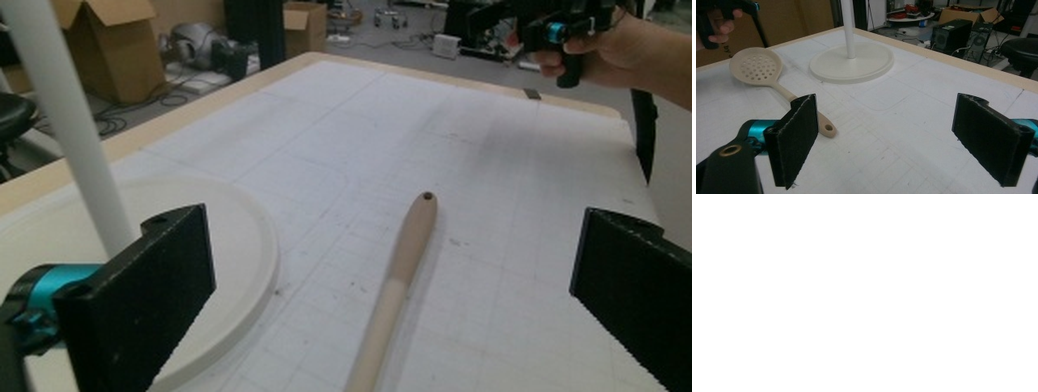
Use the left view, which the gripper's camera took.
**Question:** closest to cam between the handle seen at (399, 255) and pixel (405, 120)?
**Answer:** handle seen at (399, 255)

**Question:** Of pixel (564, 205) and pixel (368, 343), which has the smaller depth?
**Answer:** pixel (368, 343)

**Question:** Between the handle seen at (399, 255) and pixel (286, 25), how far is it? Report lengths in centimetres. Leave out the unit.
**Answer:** 244.7

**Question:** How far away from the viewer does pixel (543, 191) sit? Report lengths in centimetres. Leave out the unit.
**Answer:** 37.2

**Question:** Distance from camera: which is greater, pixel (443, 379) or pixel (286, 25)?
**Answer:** pixel (286, 25)

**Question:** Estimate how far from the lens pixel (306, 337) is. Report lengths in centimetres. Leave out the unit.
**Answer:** 23.0

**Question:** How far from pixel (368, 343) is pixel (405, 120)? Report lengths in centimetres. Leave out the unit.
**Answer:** 33.2

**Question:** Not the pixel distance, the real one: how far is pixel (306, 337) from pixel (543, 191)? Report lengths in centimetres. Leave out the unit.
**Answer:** 28.0

